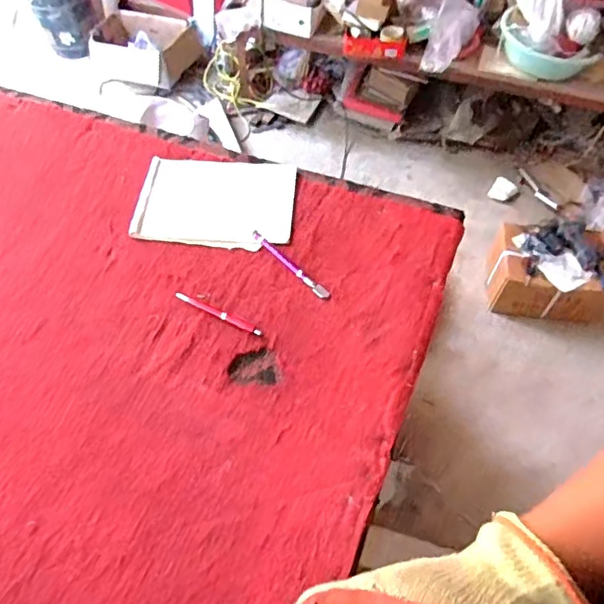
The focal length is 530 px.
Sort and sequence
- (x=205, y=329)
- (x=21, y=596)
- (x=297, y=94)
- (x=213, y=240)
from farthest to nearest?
(x=297, y=94) → (x=213, y=240) → (x=205, y=329) → (x=21, y=596)

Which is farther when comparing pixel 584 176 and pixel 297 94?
pixel 297 94

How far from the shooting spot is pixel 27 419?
0.698 m

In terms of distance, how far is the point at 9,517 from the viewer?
2.058 feet

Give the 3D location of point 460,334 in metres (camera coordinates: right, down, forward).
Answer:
(0.497, 0.101, 1.659)

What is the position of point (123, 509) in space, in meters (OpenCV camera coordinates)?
(-0.209, 0.243, 0.621)

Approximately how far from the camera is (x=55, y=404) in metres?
0.708

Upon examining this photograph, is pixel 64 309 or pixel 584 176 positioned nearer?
pixel 64 309

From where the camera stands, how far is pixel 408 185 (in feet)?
7.059

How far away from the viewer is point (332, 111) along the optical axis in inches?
93.50

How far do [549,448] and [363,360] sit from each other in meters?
1.029

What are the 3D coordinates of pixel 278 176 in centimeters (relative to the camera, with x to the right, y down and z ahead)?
(-4.1, -21.7, 91.9)

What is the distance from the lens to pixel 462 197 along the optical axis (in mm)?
2087

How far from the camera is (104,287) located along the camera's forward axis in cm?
80.9

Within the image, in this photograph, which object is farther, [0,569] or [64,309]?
[64,309]

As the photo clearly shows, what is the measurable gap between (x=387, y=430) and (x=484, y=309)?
1179mm

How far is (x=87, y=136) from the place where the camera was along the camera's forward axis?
1.005m

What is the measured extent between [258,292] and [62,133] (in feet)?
1.783

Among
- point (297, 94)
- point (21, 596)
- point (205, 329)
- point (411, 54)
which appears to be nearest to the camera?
point (21, 596)

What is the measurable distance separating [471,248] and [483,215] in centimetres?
18.8

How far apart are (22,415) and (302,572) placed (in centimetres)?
41.7

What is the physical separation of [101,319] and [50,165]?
367mm

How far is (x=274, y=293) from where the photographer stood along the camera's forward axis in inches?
31.00
